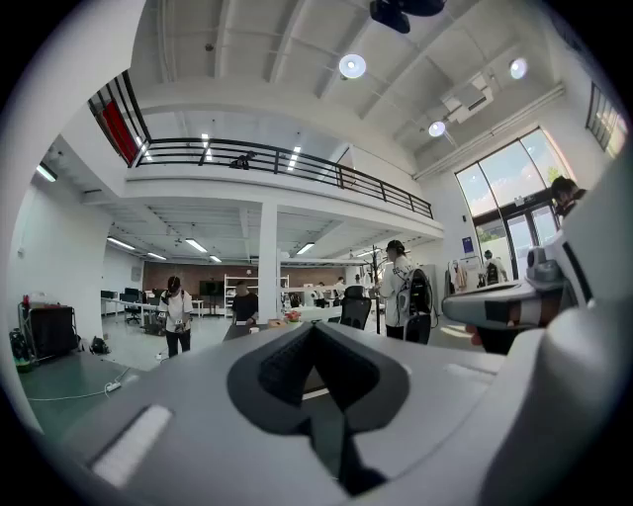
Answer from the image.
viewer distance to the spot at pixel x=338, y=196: 7 ft
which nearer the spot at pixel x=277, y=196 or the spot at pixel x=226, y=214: The spot at pixel x=277, y=196
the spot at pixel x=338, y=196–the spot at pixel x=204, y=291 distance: 16 ft
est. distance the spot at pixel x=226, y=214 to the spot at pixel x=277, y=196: 4 ft
